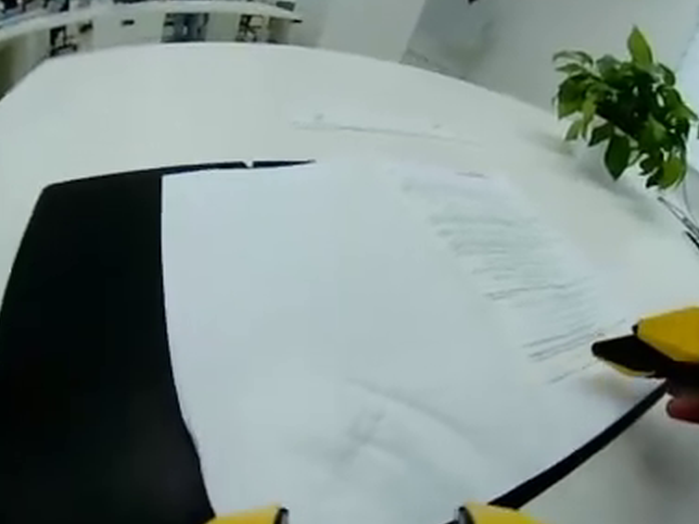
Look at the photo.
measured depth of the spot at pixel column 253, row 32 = 4.33m
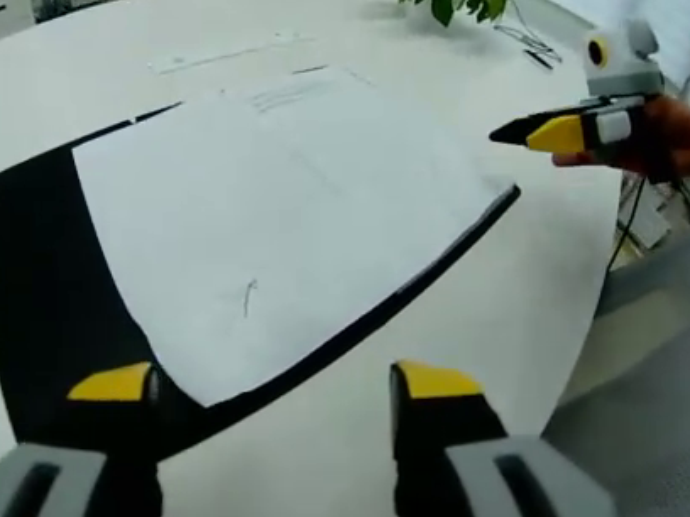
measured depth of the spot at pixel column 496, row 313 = 0.26m
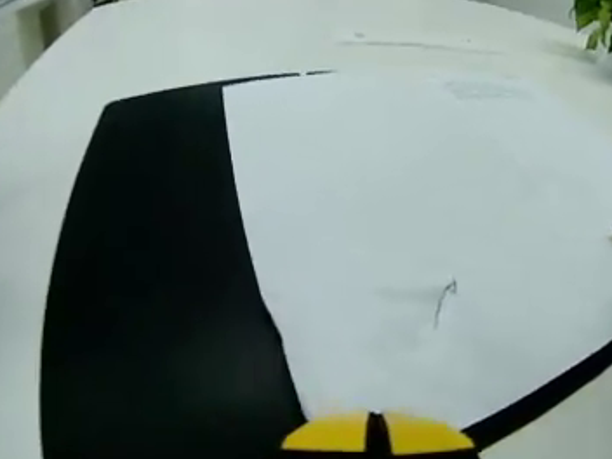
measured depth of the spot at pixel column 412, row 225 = 0.18m
